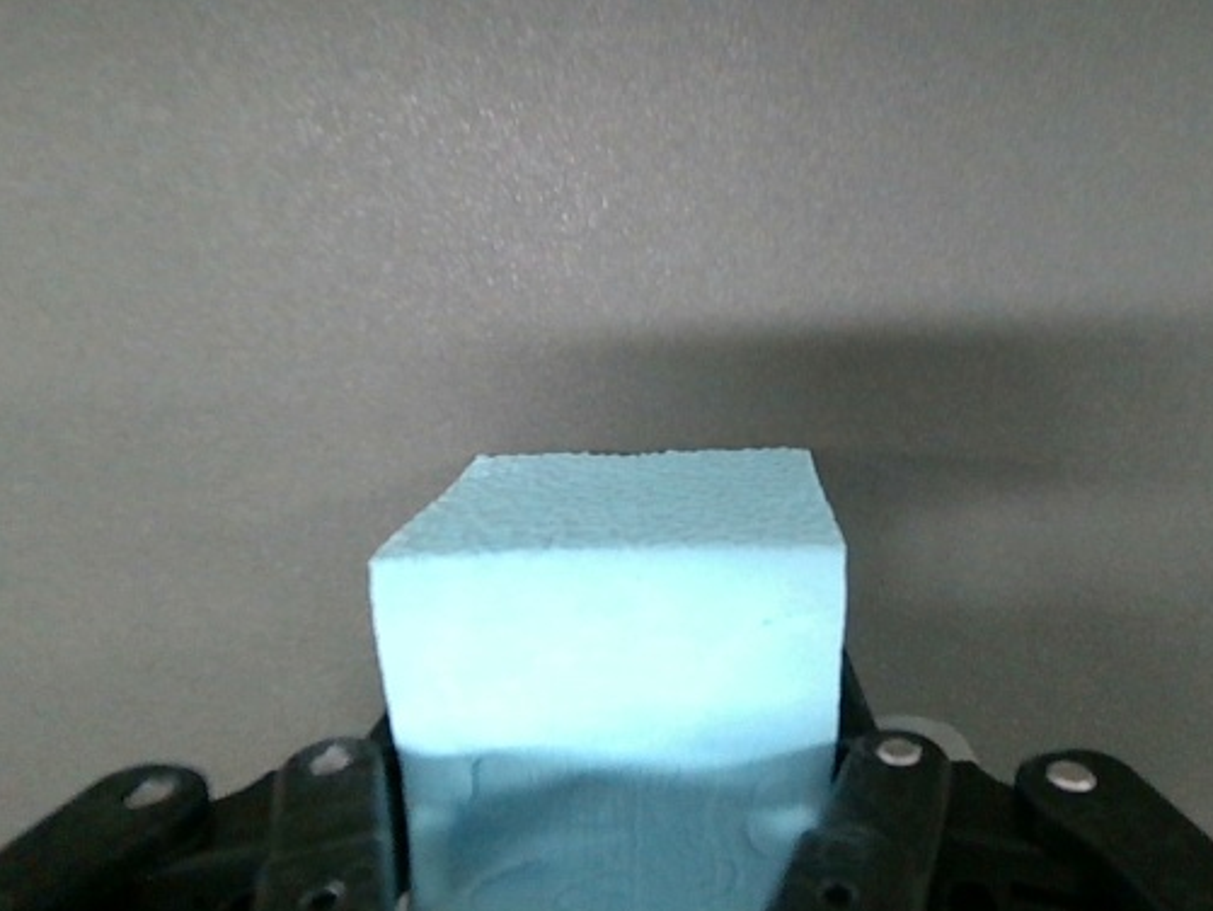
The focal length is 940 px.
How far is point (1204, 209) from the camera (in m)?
0.162
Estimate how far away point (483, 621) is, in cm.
11.2
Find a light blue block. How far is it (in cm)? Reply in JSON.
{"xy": [611, 631], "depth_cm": 11.2}
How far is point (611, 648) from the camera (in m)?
0.113
